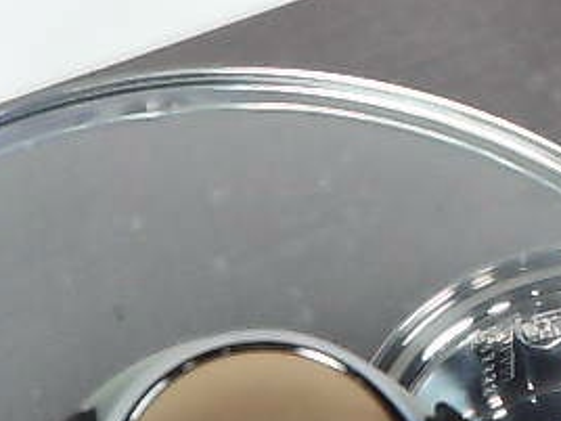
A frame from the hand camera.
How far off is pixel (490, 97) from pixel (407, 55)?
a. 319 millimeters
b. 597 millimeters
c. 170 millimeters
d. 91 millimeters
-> d
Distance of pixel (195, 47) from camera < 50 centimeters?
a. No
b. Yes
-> a
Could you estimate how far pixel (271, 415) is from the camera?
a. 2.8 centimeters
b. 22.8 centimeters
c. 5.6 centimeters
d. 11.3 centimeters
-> d
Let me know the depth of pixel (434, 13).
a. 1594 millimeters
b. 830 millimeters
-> b
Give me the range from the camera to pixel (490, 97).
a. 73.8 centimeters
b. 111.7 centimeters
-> a
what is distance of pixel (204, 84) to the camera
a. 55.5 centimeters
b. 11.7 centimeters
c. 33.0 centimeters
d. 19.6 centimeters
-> d
